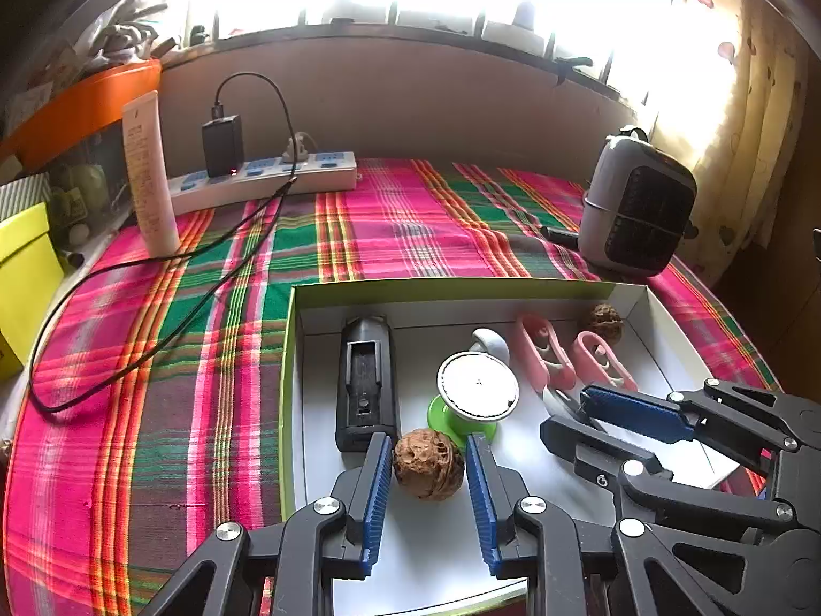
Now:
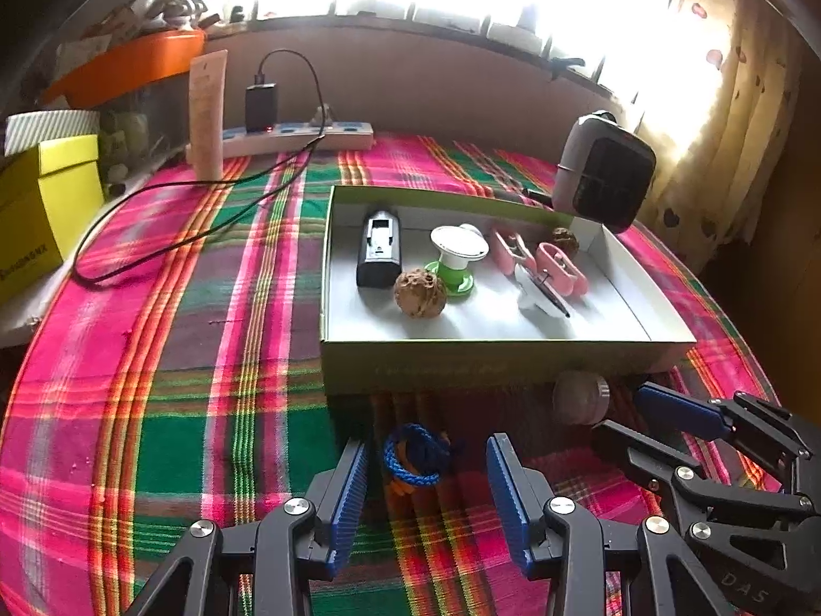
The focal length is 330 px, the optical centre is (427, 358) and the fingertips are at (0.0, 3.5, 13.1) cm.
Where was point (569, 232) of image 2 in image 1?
[612, 309]
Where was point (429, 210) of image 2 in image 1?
[431, 302]
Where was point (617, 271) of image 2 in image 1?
[662, 346]
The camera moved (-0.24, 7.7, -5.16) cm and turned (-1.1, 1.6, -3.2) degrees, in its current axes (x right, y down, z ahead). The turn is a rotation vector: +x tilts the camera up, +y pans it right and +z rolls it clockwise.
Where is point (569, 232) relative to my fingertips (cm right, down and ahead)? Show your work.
Match in image 1: (612, 309)
Lens distortion: too large to triangulate
Depth ≈ 24.2 cm
Right of the camera ≈ 11.8 cm
Down from the camera ≈ -10.5 cm
Offset = (right, down, depth) - fingertips = (11.8, -10.5, 24.2) - (0.0, 3.5, 13.1) = (11.8, -14.0, 11.1) cm
Between the fingers? no
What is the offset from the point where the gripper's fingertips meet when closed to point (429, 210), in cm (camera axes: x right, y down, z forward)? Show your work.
Match in image 1: (431, 302)
Lens distortion: too large to triangulate
Depth ≈ 22.8 cm
Right of the camera ≈ 0.2 cm
Down from the camera ≈ -11.0 cm
Offset = (right, down, depth) - fingertips = (0.2, -11.0, 22.8) - (0.0, 3.5, 13.1) = (0.2, -14.5, 9.7) cm
Between the fingers? no
